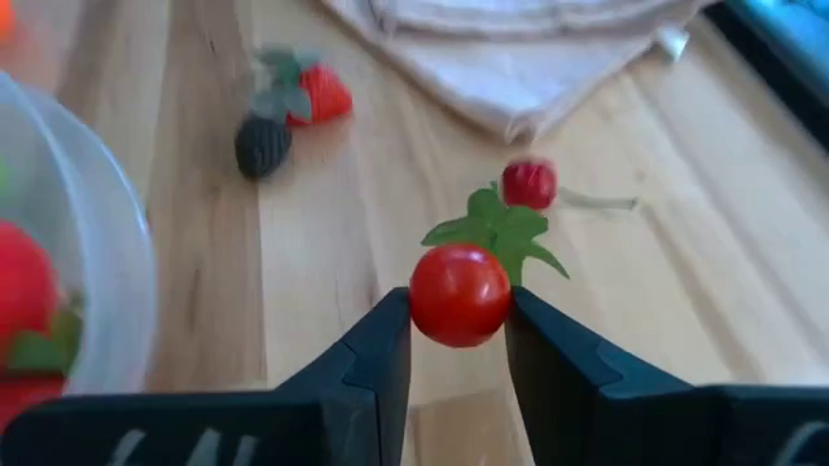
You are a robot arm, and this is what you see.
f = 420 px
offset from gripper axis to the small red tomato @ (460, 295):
left 0.2 centimetres, up 1.0 centimetres
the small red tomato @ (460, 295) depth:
9.3 centimetres
